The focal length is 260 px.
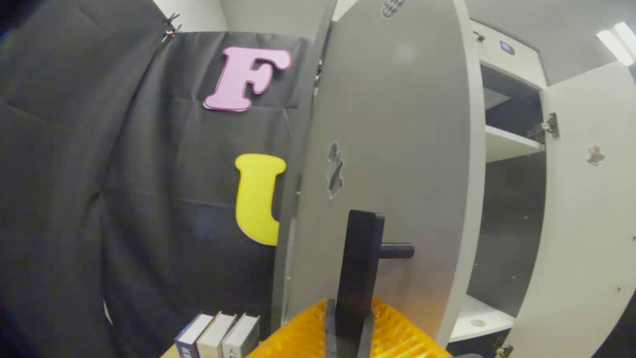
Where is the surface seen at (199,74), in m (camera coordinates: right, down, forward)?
(-0.201, -0.194, 0.358)

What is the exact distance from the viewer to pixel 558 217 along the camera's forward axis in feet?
0.470

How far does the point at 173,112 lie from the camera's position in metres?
0.345

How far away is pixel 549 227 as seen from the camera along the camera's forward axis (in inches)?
5.96

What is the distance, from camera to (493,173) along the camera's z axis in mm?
254

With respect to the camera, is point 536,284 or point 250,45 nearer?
point 536,284

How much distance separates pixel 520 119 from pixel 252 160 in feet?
1.138

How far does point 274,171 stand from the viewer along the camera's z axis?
0.354m

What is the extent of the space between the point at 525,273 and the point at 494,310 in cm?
6.3

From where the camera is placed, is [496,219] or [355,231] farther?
[496,219]

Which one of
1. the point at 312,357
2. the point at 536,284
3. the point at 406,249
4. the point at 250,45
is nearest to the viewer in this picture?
the point at 312,357

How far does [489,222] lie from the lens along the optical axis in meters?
0.249

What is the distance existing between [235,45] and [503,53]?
405 millimetres

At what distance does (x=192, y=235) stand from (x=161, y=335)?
0.754 ft

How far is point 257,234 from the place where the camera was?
0.340 metres

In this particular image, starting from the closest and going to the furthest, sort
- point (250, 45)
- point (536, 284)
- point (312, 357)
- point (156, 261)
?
point (312, 357)
point (536, 284)
point (156, 261)
point (250, 45)

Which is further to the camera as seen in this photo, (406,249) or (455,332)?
(455,332)

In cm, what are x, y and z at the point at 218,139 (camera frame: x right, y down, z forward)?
(-14.7, -6.5, 35.2)

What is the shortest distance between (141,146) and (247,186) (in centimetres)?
19.3

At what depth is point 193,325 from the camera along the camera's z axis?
17.0cm

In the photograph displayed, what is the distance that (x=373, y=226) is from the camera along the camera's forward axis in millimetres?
103

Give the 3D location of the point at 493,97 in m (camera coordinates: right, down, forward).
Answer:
(0.201, -0.109, 0.230)

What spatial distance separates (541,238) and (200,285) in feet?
1.404
